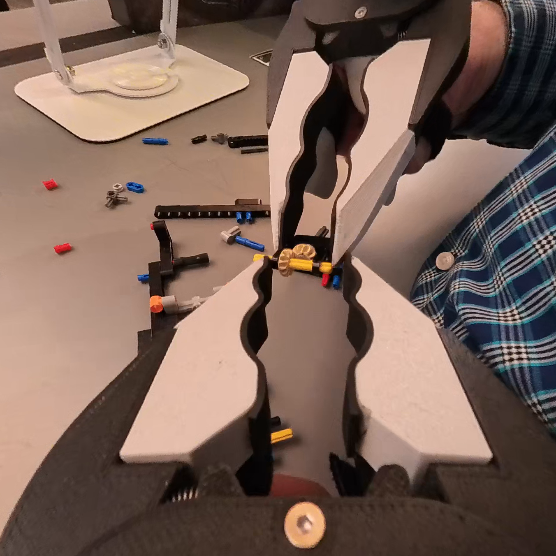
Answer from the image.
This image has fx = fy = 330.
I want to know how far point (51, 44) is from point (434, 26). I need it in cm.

38

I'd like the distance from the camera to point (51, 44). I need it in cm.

36

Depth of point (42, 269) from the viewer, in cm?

25

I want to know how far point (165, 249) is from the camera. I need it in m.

0.25

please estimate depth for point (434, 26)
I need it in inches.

6

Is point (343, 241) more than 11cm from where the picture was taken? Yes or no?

yes

